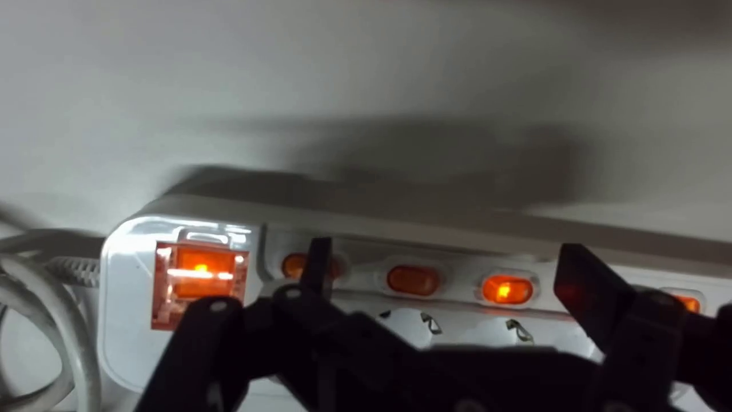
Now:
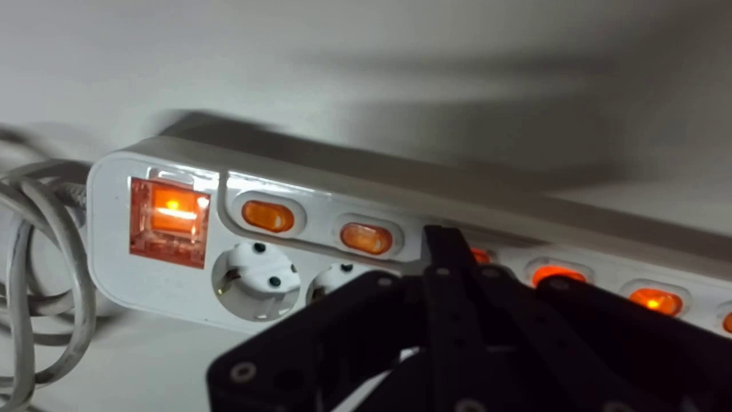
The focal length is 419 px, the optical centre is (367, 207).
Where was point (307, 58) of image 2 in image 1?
[329, 107]
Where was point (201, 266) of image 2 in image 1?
hidden
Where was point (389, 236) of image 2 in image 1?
[437, 276]
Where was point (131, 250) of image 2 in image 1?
[153, 326]
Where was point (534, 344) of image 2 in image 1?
on the gripper
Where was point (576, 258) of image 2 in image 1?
hidden
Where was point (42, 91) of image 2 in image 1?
[26, 155]
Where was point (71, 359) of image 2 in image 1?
out of view
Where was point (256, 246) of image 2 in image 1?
hidden
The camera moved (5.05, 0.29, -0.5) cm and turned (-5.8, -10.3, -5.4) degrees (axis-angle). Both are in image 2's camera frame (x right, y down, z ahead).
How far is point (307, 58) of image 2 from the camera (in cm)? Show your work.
Same point in image 1: (329, 107)
Lens distortion: small
With the camera's turn undone = (329, 107) rotated by (5.8, 10.3, 5.4) degrees = (416, 61)
Parallax in x = 416 − 307 = 109 px
Pixels from centre = 416 − 367 = 49 px
Depth = (focal length × move right − pixels from centre × move ahead) ÷ parallax = (419 × 5.05 − 49 × (-0.5)) ÷ 109 = (2115.95 − (-24.5)) ÷ 109 = 2140.45 ÷ 109 = 19.6 cm
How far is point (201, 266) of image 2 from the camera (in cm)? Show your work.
Same point in image 1: hidden, so can't triangulate
Depth by eye ≈ 19.4 cm
